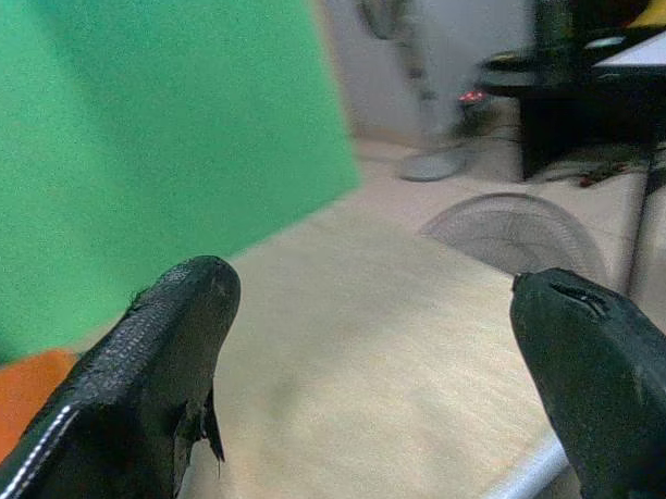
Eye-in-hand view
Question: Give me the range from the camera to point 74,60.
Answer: 39.0 cm

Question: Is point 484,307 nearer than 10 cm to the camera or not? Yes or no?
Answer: no

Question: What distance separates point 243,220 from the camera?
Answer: 51.1 cm

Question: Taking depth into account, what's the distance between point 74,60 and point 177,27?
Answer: 9.7 cm

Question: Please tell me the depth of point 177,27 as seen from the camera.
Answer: 42.0 cm

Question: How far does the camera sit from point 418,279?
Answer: 37.2 cm

